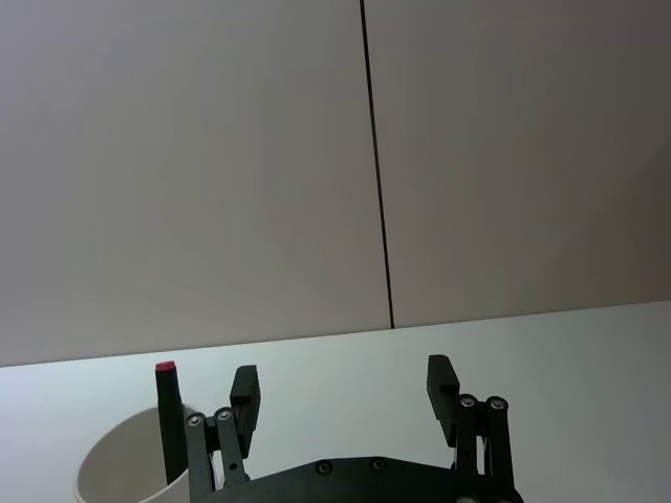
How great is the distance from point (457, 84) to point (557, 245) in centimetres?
23.7

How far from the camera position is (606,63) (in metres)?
0.425

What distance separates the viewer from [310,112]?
1.510ft

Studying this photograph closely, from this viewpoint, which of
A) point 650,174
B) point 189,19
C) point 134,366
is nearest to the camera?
point 189,19

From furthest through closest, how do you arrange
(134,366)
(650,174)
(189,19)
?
(134,366), (650,174), (189,19)

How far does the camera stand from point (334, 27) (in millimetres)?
424

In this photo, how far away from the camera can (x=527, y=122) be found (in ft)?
1.488

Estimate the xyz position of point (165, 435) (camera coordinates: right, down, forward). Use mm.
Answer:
(-119, 130, 289)

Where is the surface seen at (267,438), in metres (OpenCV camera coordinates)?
(-0.069, 0.196, 0.432)

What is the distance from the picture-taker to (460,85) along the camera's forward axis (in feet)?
1.448

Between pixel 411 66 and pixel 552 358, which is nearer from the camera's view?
pixel 411 66

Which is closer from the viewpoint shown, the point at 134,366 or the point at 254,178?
the point at 254,178

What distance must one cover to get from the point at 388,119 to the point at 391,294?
0.744 ft

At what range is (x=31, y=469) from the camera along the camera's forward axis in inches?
17.24

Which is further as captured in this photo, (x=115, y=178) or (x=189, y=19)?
(x=115, y=178)

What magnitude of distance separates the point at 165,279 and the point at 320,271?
8.30 inches

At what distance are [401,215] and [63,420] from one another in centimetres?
48.1

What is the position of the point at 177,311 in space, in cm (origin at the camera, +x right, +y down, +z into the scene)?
(-21.9, 8.4, 57.8)

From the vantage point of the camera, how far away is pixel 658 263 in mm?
515

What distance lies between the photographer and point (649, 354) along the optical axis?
1.518 ft

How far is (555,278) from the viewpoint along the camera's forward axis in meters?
0.532

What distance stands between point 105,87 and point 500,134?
444mm

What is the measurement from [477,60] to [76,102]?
17.49 inches
